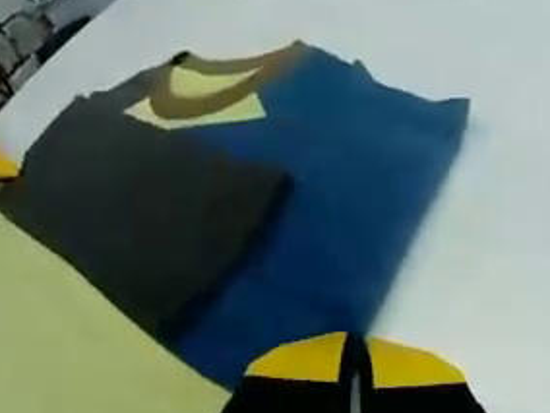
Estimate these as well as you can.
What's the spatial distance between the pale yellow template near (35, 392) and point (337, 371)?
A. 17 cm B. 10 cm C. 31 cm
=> A
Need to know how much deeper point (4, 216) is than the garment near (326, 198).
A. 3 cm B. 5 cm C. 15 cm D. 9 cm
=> C
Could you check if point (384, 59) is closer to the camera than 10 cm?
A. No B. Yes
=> A
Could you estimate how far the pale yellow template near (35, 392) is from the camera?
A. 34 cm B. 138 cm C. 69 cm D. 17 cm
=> D
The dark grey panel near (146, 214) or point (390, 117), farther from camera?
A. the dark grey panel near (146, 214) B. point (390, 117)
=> A
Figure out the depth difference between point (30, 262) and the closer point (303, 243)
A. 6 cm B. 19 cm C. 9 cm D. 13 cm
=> C
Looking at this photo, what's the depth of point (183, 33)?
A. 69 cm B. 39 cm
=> B
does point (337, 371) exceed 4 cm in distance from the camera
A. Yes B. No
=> A
